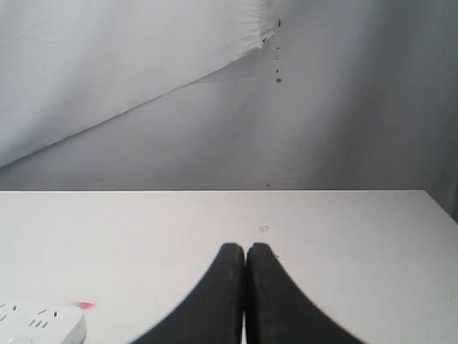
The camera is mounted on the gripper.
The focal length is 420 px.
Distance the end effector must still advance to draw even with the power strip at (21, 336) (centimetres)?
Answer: Around 19 cm to go.
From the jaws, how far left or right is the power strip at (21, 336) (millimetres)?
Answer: 185 mm to the left, more or less.
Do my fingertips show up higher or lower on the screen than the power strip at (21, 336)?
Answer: In the image, the fingertips appear higher than the power strip at (21, 336).
